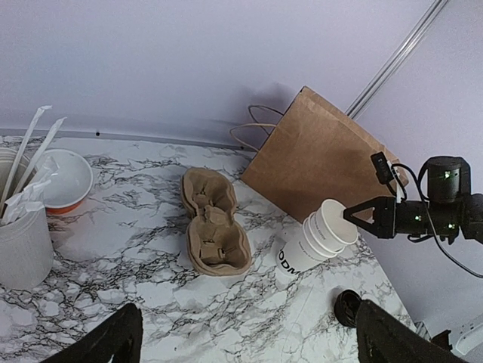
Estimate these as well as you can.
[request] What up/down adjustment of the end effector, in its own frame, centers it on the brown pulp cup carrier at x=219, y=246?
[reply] Down 19.2 cm.
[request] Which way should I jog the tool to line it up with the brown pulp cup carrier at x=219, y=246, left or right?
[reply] Left.
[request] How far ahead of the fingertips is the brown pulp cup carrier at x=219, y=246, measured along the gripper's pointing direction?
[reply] 29.4 cm.
